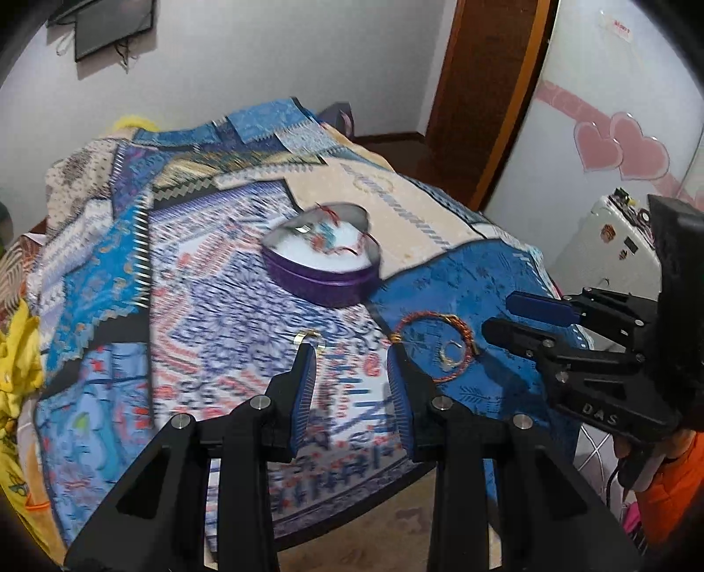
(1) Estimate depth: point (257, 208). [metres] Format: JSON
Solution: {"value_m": 0.278}
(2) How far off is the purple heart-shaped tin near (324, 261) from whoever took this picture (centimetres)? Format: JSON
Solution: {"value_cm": 21.5}
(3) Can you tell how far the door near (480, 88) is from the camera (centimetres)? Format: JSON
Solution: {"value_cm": 133.6}
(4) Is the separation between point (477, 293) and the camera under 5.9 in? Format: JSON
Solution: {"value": false}
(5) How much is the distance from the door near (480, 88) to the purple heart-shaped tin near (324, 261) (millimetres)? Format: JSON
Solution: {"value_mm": 1941}
